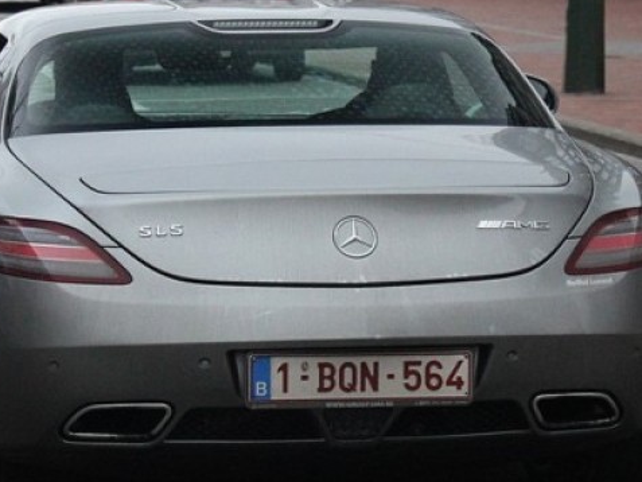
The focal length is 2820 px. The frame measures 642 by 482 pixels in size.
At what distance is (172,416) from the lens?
6312 millimetres

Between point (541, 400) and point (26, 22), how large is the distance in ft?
6.85

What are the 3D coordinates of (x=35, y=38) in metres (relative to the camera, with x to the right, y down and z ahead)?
(-0.76, -0.54, 7.46)

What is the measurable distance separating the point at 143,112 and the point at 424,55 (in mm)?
788

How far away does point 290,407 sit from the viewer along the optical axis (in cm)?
632

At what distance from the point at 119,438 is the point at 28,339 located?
303 mm

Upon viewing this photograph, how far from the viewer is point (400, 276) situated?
250 inches

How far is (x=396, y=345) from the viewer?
6.31 meters

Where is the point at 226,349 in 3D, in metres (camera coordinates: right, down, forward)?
(-0.21, 0.24, 6.25)

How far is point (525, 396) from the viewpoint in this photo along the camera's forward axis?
21.1 feet

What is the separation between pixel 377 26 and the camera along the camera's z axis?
7.45m

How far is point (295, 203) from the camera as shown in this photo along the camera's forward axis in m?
6.37

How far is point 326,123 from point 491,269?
803 mm

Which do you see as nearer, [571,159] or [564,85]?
[571,159]

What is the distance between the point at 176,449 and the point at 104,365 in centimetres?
26

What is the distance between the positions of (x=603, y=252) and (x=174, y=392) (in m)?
1.07

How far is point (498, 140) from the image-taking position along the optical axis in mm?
6958

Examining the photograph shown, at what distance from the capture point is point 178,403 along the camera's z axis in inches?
248

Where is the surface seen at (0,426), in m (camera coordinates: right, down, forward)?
(-0.73, 0.42, 6.39)

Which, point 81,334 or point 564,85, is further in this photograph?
point 564,85
